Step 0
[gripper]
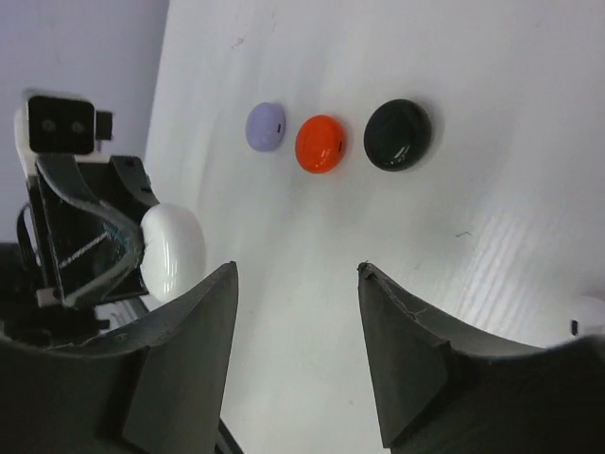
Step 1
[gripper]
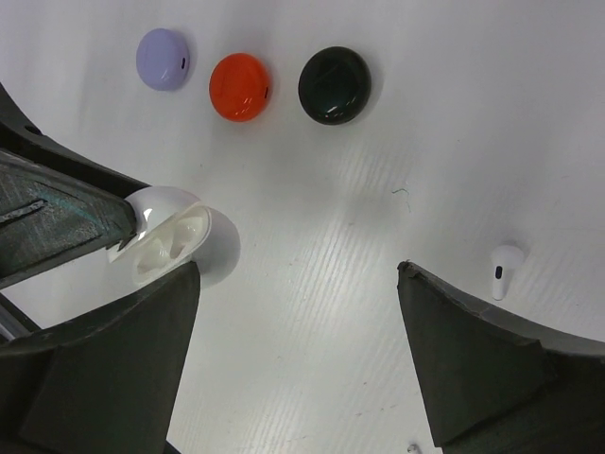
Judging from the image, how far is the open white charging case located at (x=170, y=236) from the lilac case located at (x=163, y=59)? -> roughly 22.2 cm
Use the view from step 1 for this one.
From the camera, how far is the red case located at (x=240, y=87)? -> roughly 26.5 cm
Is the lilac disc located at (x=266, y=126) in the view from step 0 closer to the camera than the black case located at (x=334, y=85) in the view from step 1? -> no
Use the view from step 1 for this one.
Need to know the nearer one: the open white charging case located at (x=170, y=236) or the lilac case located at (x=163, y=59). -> the open white charging case
